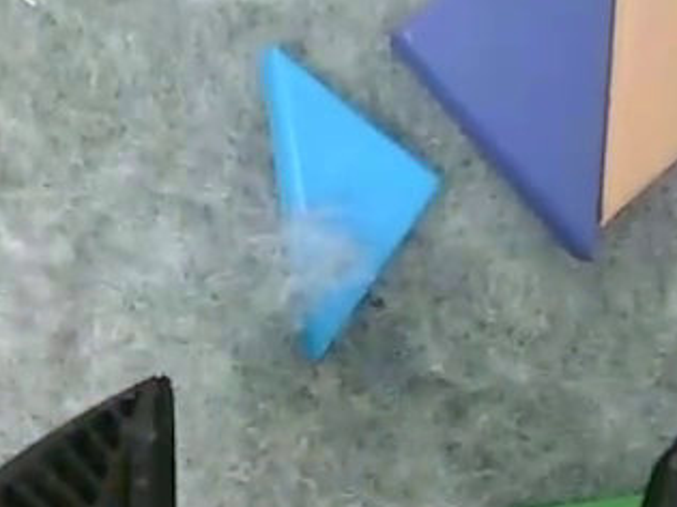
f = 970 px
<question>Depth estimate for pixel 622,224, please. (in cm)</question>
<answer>Looks like 16.5 cm.</answer>
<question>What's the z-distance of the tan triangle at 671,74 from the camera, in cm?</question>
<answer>Around 15.7 cm.</answer>
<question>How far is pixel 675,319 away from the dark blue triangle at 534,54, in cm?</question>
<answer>Straight line: 5.1 cm.</answer>
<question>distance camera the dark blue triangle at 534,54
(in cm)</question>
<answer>Around 15.3 cm.</answer>
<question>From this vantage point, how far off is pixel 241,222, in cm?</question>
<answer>I'd estimate 15.4 cm.</answer>
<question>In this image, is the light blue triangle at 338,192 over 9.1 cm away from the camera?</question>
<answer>yes</answer>
